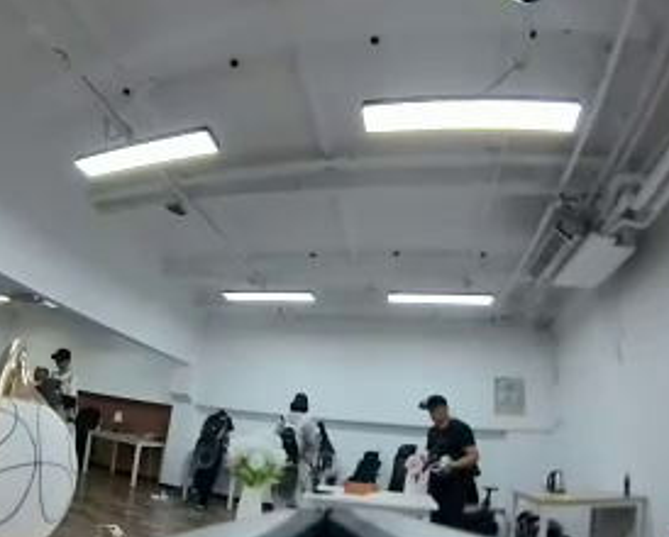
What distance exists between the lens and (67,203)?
11.817 feet

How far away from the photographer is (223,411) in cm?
464.3

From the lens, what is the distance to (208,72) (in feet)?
8.96

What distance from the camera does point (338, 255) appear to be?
476.8 centimetres

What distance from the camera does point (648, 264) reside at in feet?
9.66

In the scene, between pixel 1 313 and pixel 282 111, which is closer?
pixel 282 111

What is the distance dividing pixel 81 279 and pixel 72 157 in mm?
1408

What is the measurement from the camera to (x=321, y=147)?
10.895 ft

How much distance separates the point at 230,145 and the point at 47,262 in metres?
2.33

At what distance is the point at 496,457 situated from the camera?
439.5 cm

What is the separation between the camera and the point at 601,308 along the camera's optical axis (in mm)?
3739

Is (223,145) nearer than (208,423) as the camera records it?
Yes

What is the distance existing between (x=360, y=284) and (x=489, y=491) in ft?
10.02

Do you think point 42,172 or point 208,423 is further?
point 208,423

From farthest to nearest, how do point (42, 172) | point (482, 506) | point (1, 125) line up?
point (482, 506)
point (42, 172)
point (1, 125)

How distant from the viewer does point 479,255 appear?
4414 mm

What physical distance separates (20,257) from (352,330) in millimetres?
4239

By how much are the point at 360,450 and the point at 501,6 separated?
196.86 inches

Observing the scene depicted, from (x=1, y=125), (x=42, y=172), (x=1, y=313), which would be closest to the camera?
(x=1, y=125)

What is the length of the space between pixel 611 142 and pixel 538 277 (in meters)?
1.51

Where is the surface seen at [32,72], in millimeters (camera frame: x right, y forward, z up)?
(-2551, 2508, 1817)

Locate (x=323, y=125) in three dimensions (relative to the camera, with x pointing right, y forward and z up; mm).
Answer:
(-86, 3150, 1240)

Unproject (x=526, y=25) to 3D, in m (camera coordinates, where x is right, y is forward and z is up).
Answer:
(1.272, 2.163, 1.649)
